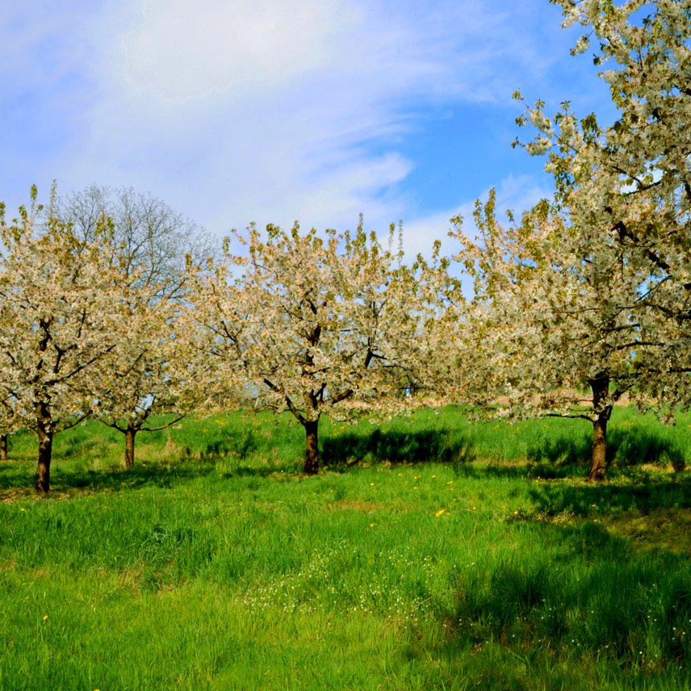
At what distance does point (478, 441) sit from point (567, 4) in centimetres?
1393

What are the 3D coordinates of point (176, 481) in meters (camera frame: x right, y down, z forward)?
(-5.08, 4.10, 17.00)

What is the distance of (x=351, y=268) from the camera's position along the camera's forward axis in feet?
61.2

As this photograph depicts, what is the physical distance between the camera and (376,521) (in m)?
10.1

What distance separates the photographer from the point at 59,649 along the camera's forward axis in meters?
5.45

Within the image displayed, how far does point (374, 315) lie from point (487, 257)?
419 centimetres

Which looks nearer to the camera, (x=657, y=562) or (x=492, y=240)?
(x=657, y=562)

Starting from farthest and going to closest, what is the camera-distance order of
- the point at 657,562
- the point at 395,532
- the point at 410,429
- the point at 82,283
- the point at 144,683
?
the point at 410,429 → the point at 82,283 → the point at 395,532 → the point at 657,562 → the point at 144,683

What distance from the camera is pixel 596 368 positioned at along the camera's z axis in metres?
9.31

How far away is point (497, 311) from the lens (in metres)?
12.3

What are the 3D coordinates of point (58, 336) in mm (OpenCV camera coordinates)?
(-8076, -256, 16074)

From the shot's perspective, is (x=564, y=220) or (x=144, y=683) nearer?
(x=144, y=683)

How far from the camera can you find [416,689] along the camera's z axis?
14.1ft

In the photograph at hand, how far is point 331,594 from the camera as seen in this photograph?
22.3ft

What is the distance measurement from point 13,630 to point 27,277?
42.3 feet

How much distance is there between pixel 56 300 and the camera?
15.8 m

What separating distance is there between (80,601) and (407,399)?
40.4ft

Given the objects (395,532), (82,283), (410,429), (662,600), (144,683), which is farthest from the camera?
(410,429)

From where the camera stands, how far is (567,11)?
7977 mm

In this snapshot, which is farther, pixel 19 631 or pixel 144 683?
pixel 19 631

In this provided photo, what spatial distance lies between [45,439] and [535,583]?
14.2 m

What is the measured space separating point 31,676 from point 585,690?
4540mm

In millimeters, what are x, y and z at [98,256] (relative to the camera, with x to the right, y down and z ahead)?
(-7862, -2833, 18153)
